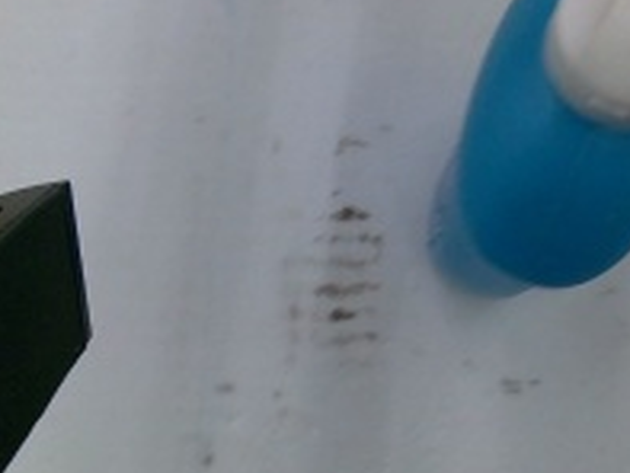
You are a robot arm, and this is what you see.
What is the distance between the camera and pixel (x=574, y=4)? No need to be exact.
13 centimeters
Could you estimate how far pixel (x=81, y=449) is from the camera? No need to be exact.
32 centimeters
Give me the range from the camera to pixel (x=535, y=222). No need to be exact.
15 centimeters
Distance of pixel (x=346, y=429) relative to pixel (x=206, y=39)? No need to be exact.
19 centimeters
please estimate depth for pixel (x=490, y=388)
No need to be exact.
30 centimeters
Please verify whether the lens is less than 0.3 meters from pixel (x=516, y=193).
Yes
